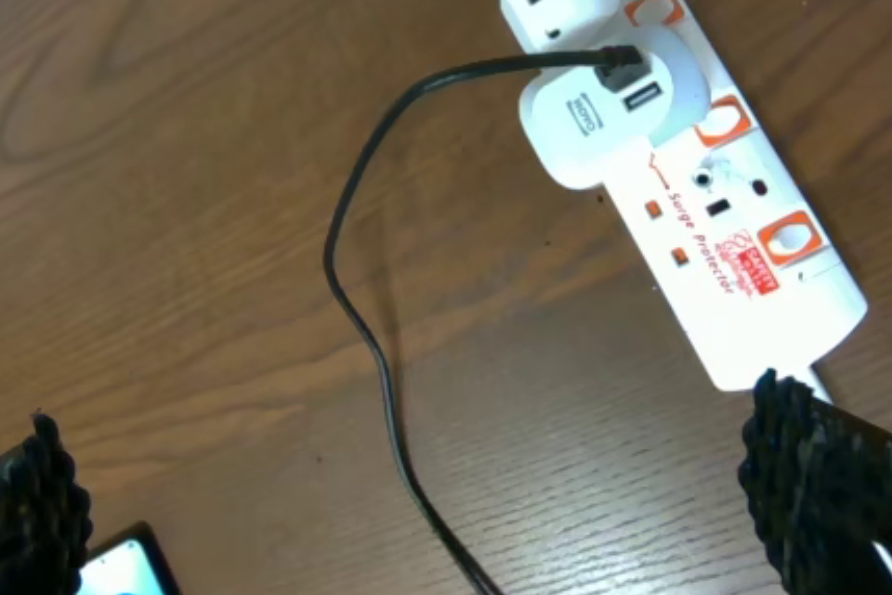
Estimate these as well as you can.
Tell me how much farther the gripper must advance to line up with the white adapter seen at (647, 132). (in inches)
Roughly 7.1 inches ahead of the tips.

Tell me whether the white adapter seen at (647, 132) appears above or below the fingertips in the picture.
In the picture, the white adapter seen at (647, 132) is above the fingertips.

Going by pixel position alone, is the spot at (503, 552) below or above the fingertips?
The spot at (503, 552) appears below the fingertips in the image.

